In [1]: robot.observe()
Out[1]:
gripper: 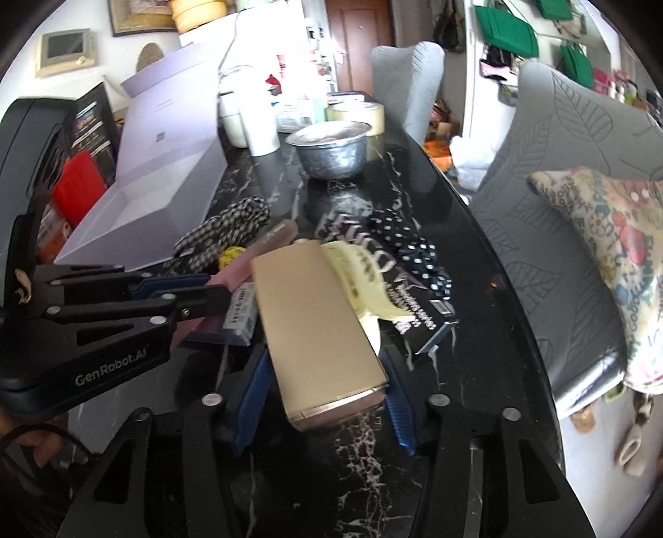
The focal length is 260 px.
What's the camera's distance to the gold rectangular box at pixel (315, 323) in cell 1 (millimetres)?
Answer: 117 mm
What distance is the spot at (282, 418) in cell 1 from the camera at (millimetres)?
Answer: 125 mm
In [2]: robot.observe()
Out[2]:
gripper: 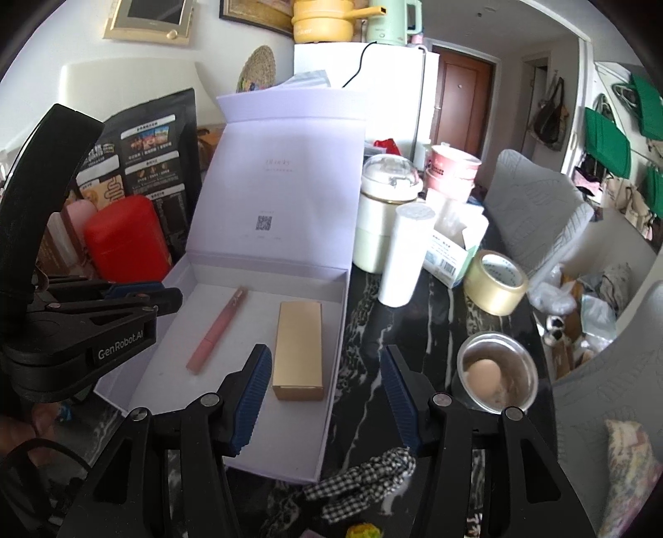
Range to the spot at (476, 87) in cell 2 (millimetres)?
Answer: 2201 mm
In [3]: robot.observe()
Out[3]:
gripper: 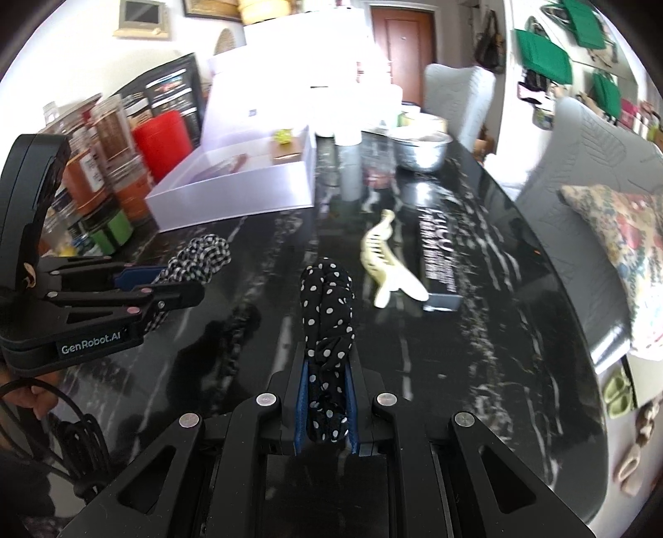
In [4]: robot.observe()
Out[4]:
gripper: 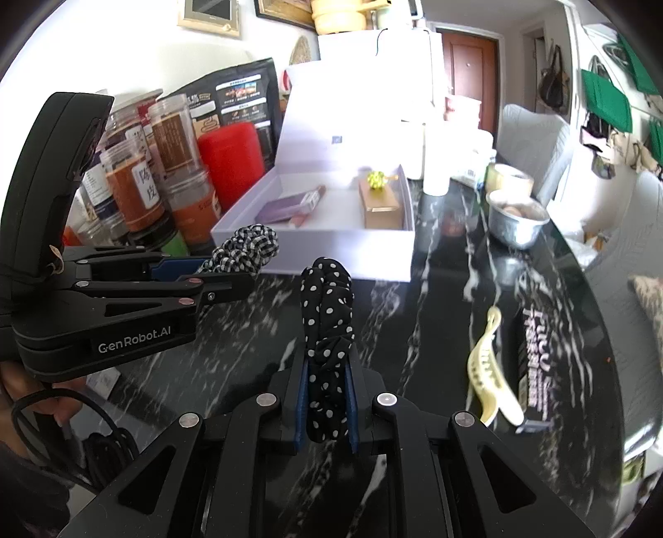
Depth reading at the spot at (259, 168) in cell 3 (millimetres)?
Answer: 253 mm
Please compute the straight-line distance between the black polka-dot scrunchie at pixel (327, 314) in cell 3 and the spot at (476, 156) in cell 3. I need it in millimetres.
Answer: 2294 mm
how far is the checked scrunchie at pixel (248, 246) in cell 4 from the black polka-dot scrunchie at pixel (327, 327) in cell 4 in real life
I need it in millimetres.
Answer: 83 mm
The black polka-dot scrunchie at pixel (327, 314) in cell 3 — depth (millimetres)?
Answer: 115 mm
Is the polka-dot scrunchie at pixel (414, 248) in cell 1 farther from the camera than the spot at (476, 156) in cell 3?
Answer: no
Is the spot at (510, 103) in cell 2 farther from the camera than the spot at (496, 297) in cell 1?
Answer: yes
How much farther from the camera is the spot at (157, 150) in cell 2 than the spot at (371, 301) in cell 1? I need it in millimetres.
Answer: 122 mm
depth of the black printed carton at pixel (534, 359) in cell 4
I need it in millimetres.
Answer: 149 mm
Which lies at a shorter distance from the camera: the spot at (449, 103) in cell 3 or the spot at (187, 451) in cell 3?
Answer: the spot at (187, 451) in cell 3
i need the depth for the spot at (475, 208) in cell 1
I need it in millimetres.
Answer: 386 mm
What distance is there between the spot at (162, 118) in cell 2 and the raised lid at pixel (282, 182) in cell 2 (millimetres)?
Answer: 200 mm
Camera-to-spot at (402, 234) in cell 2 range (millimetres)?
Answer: 259 mm
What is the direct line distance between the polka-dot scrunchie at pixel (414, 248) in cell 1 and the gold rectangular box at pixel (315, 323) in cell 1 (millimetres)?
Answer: 85 mm
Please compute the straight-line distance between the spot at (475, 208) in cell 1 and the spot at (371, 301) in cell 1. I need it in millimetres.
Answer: 379 mm
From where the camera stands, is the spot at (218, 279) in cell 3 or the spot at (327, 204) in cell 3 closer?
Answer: the spot at (218, 279) in cell 3
